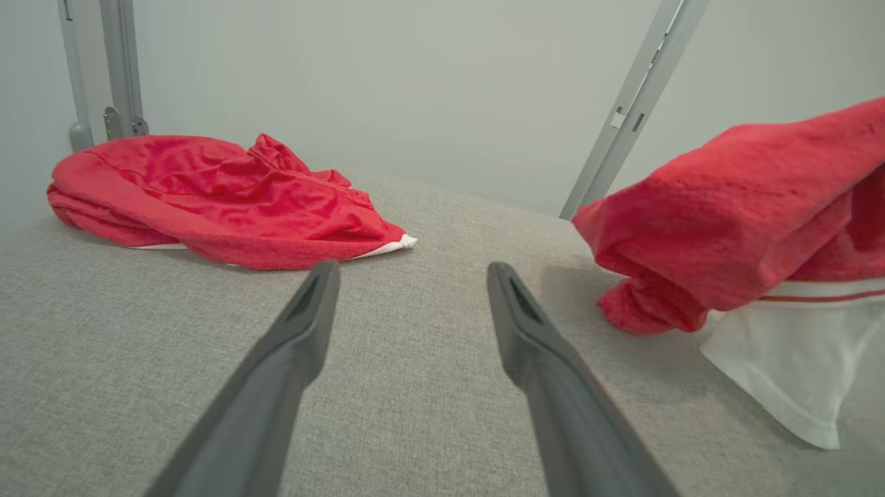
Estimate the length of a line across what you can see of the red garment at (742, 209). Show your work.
True span ≈ 9.4 cm
Edge pixels: (721, 134), (766, 290)
Span in pixels = √((766 − 721)² + (290 − 134)²) = 162 px
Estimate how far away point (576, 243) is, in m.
0.426
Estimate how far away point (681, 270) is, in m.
0.221
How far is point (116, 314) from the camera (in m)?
0.220
